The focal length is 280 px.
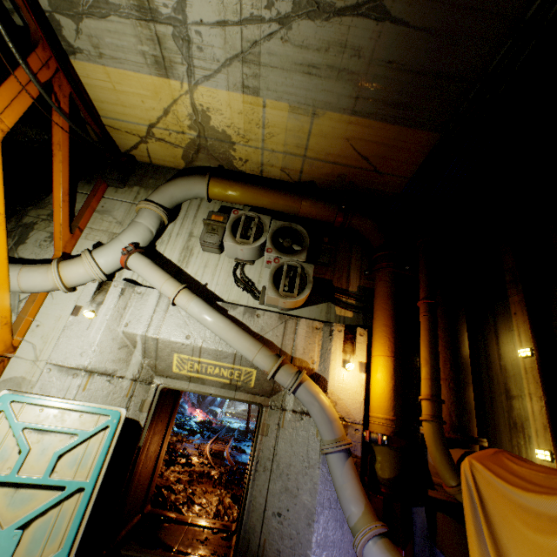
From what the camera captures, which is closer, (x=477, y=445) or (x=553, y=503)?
(x=553, y=503)

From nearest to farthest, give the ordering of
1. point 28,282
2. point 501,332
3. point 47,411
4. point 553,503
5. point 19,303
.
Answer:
point 553,503 → point 47,411 → point 28,282 → point 501,332 → point 19,303

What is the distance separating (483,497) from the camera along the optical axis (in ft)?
9.52

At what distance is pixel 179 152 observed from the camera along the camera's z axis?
244 inches

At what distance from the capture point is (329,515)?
3.93 metres

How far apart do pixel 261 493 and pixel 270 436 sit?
80cm

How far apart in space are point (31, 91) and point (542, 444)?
8.92m

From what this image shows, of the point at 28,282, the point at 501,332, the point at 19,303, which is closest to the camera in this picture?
the point at 28,282

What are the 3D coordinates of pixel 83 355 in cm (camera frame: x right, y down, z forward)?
(-315, 124, 449)

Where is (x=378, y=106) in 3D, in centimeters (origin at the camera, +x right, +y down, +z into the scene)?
(162, -279, 453)

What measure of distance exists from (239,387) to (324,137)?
4.87 meters

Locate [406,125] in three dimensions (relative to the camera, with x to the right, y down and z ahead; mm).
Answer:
(2166, -2594, 4730)

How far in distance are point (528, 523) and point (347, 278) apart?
4139mm

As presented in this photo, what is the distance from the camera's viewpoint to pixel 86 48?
14.8ft

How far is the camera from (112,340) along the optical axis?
474cm

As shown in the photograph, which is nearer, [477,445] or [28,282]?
[477,445]

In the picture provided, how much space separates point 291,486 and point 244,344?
88.7 inches

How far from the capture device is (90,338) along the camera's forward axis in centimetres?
460

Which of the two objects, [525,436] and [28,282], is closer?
[525,436]

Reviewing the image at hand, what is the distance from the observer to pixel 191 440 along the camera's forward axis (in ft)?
43.9

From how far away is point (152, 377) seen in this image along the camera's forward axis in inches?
198

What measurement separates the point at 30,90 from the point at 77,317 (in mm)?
3528

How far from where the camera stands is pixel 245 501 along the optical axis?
454cm
